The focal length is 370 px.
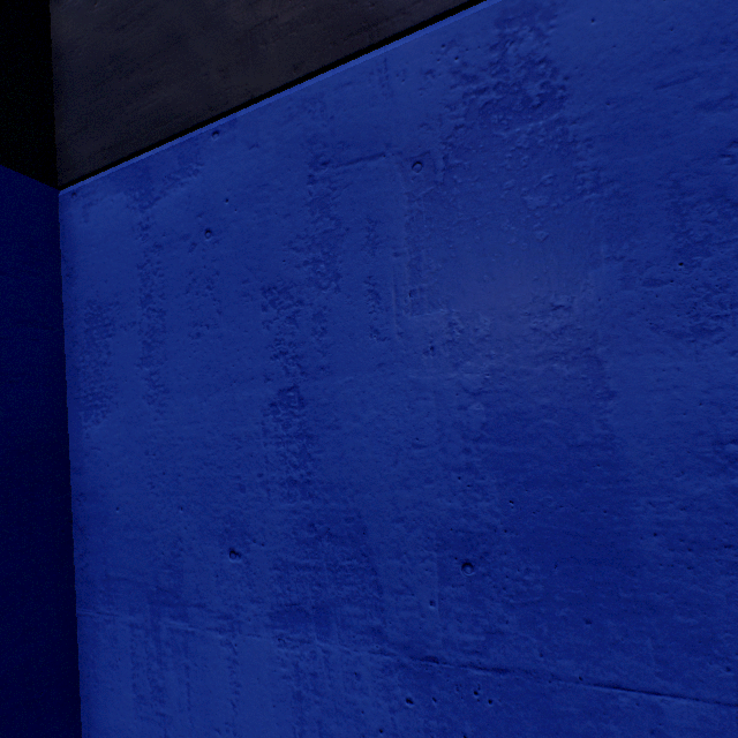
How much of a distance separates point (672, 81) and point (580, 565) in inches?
62.0

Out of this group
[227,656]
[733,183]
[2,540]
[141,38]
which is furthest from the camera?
[141,38]

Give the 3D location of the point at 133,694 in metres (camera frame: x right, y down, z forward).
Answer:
(-1.19, 1.64, 1.86)

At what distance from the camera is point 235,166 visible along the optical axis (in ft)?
5.75

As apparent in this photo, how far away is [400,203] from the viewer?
1.46 meters

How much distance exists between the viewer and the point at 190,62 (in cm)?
188

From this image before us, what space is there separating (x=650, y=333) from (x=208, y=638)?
219 centimetres

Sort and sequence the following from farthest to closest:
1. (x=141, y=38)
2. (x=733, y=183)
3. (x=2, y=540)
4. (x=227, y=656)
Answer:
(x=141, y=38), (x=2, y=540), (x=227, y=656), (x=733, y=183)

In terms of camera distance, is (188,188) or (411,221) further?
(188,188)

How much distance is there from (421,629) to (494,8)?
7.60ft

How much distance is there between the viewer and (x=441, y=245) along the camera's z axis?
1.40 metres

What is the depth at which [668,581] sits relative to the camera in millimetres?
1123

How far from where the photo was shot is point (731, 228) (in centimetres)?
110

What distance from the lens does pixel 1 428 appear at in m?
1.83

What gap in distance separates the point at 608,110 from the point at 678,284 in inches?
24.6

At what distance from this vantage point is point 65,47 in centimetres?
223

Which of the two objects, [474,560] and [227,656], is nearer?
[474,560]

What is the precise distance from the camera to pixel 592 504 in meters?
1.20

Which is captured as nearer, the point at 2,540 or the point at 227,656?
the point at 227,656

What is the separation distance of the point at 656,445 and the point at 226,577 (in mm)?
1785

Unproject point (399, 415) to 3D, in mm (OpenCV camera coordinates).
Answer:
(119, 181, 1433)

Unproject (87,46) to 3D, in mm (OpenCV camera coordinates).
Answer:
(-1653, -1890, 2164)

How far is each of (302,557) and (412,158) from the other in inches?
66.4
